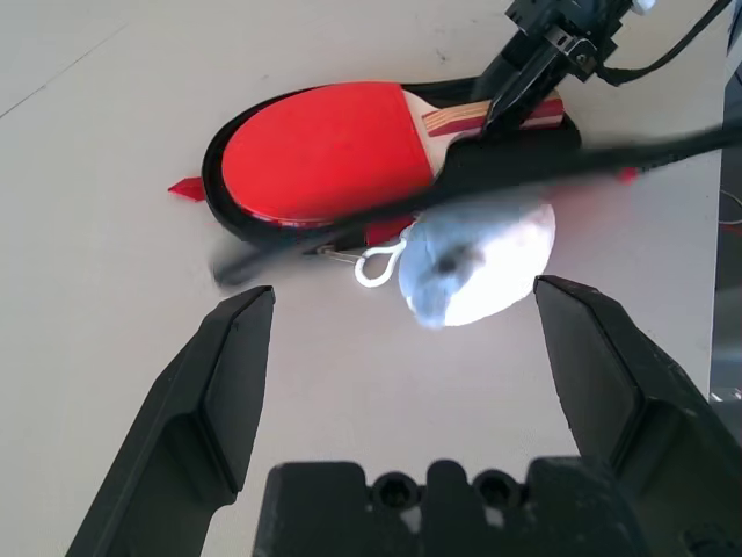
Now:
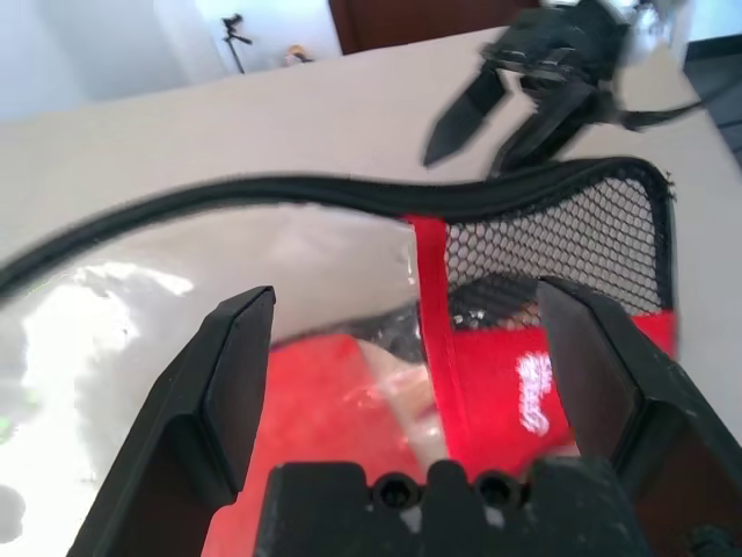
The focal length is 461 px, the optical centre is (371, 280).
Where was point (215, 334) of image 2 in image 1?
on the gripper
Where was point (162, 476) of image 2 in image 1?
on the gripper
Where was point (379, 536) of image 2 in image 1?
on the gripper
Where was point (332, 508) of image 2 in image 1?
on the gripper
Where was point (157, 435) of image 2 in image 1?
on the gripper
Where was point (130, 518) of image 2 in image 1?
on the gripper
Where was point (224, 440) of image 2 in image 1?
on the gripper
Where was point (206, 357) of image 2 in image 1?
on the gripper
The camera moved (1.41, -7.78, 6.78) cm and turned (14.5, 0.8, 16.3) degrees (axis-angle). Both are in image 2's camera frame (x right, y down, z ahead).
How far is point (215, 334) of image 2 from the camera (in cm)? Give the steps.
Match in image 1: it moves with the camera, so can't triangulate
Depth by eye ≈ 9.2 cm
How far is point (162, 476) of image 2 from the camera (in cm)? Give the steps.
Match in image 1: it moves with the camera, so can't triangulate
Depth by eye ≈ 7.0 cm
